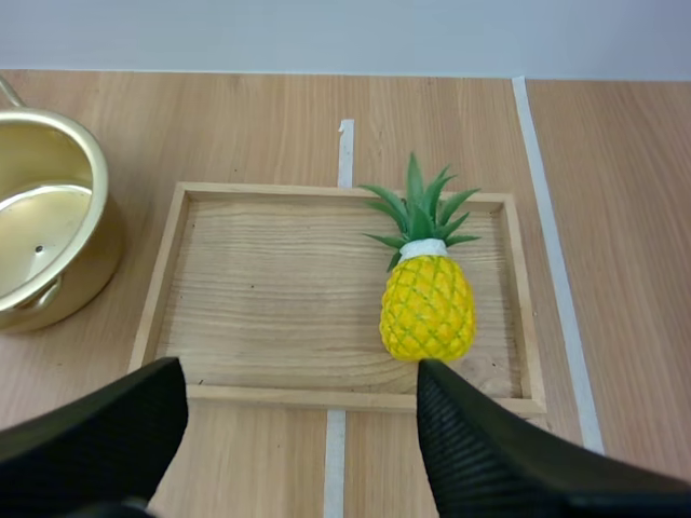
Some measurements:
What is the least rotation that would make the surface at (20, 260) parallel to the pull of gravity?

88 deg

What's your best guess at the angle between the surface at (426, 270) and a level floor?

18 deg

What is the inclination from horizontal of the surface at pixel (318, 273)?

1 deg

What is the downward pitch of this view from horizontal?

64 deg

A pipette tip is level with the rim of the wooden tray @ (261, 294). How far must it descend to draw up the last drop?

15 millimeters

